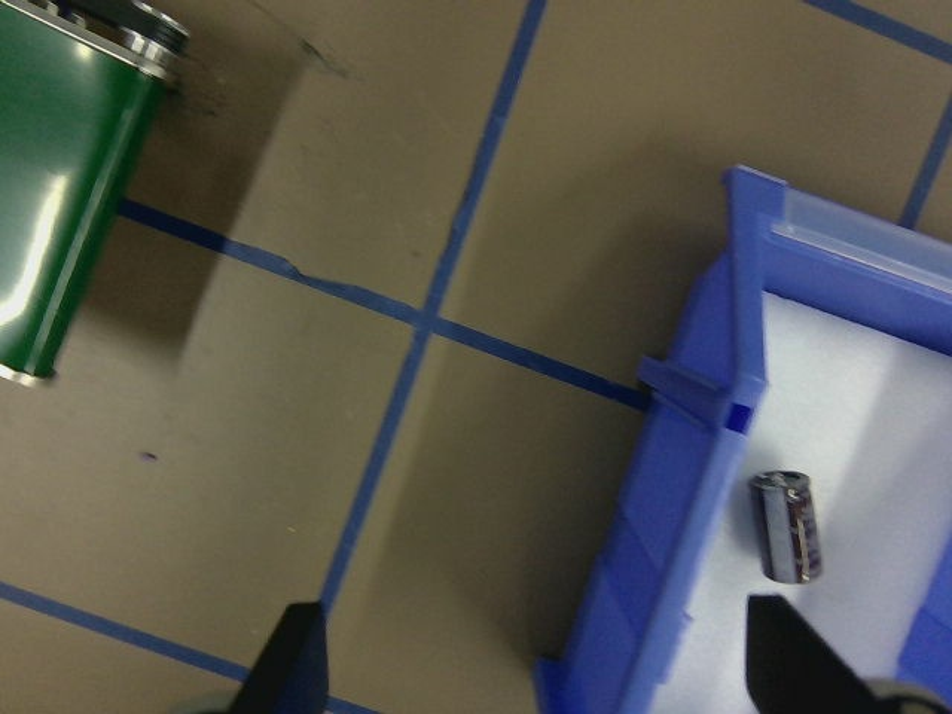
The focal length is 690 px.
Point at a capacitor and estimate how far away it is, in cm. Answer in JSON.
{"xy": [784, 516], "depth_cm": 37.1}
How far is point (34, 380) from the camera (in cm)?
32.9
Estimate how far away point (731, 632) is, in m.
0.41
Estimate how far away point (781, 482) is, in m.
0.38
